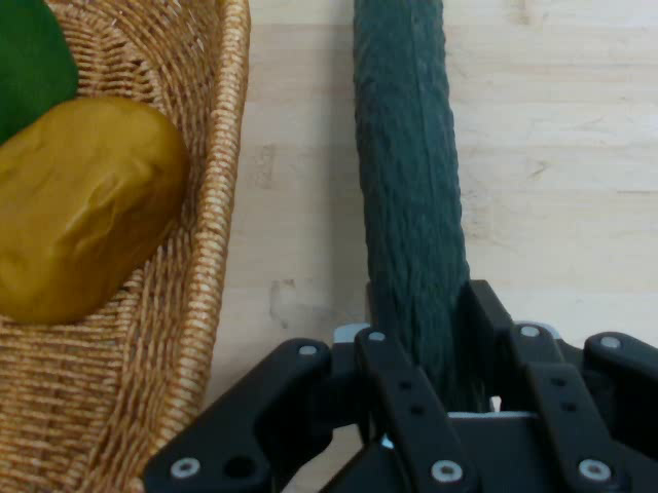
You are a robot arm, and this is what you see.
Could you estimate how far the surface at (287, 219) is from the camera (cm)? Depth: 27.6 centimeters.
Where along the depth axis is the surface at (328, 28), counting from the camera (cm)? I'd estimate 32.2 centimeters.
Estimate the camera's range to the surface at (270, 316). I need it in cm. Around 25.7 centimeters.
Can you tell if the surface at (604, 52) is closer to the camera than the surface at (15, 127)? Answer yes or no. no
distance from camera to the surface at (589, 334) (cm)? Roughly 25.6 centimeters from the viewpoint.
Could you tell me how far apart the surface at (287, 219) and the surface at (270, 316) really are (cm)? Looks like 4.6 centimeters.
Where along the depth axis is the surface at (563, 327), counting from the camera (cm)? Roughly 25.7 centimeters from the viewpoint.
